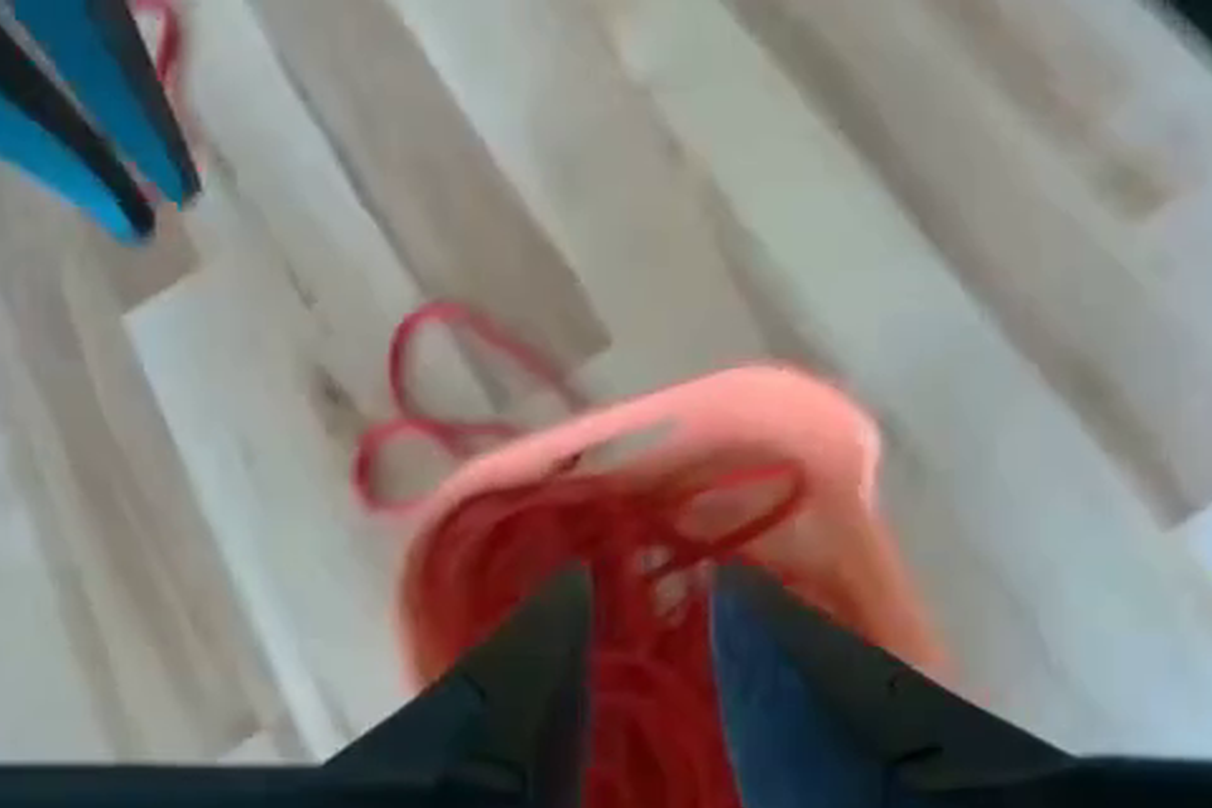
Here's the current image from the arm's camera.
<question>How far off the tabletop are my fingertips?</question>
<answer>10.8 centimetres</answer>
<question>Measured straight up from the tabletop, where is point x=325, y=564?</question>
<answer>0.0 centimetres</answer>
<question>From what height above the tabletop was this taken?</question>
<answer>21.9 centimetres</answer>
